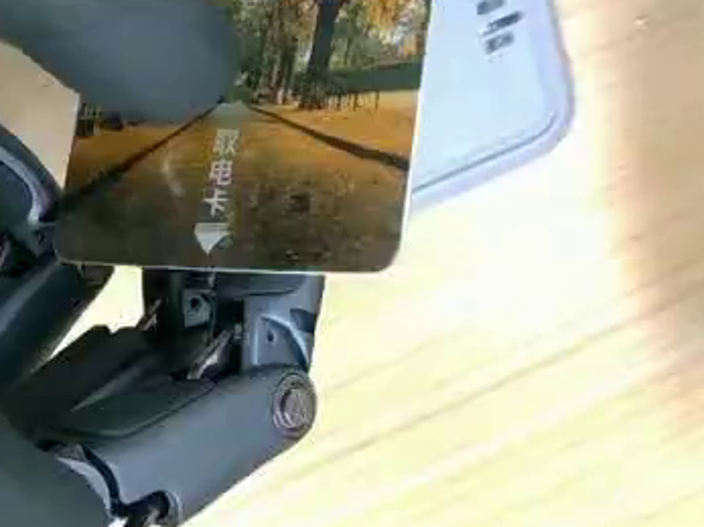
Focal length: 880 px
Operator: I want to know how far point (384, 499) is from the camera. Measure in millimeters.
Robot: Approximately 260 mm
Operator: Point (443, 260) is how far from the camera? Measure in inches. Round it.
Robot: Approximately 9 in
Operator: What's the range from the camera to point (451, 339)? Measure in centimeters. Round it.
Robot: Approximately 25 cm
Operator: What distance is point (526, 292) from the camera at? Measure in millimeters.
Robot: Approximately 248 mm
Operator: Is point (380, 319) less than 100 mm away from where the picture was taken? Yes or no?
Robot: No
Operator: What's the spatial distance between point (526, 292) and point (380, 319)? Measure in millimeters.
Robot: Approximately 42 mm
